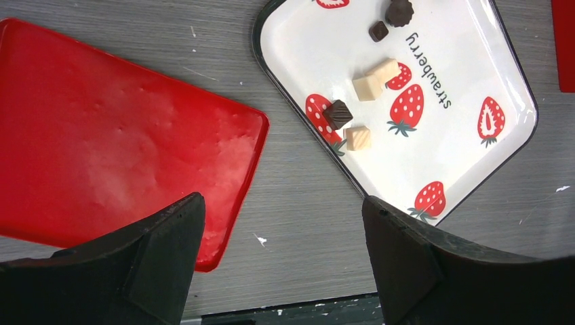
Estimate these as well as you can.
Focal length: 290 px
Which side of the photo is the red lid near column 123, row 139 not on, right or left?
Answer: Right
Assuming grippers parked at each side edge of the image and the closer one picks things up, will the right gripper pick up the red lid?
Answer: No
